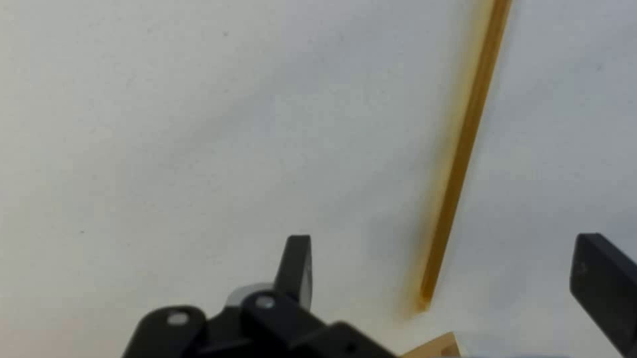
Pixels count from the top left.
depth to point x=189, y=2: 17.0 centimetres
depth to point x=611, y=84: 17.0 centimetres
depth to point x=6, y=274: 21.4 centimetres
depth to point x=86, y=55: 17.8 centimetres
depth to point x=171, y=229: 20.2 centimetres
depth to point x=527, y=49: 16.8 centimetres
